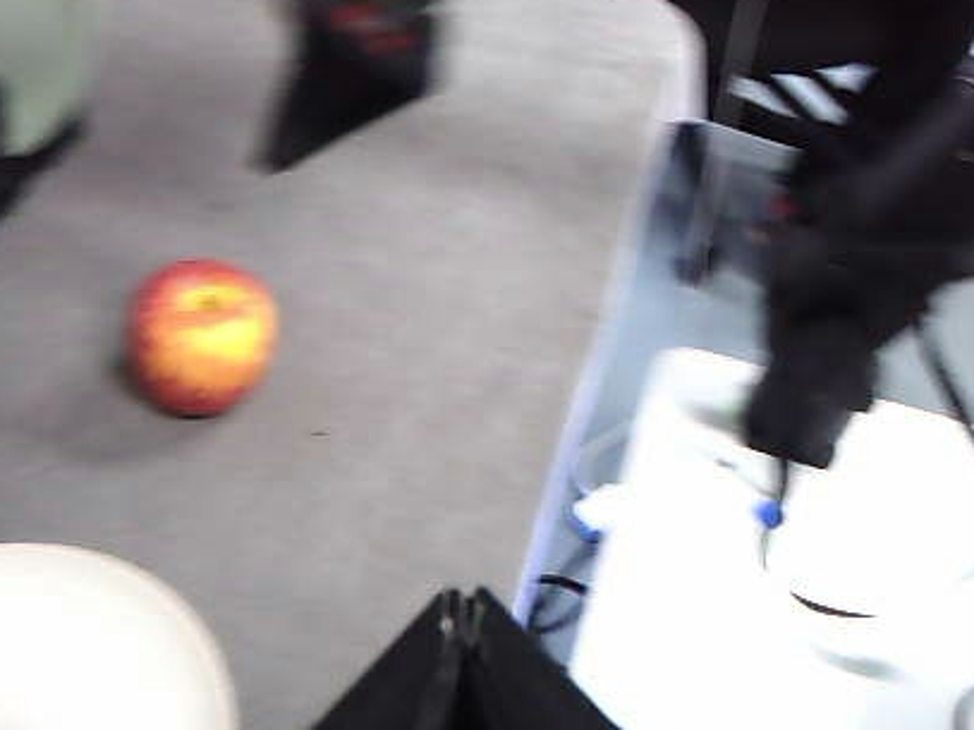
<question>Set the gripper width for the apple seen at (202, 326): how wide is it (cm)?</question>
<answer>7.2 centimeters</answer>
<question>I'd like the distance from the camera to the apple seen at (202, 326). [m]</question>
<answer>0.536 meters</answer>
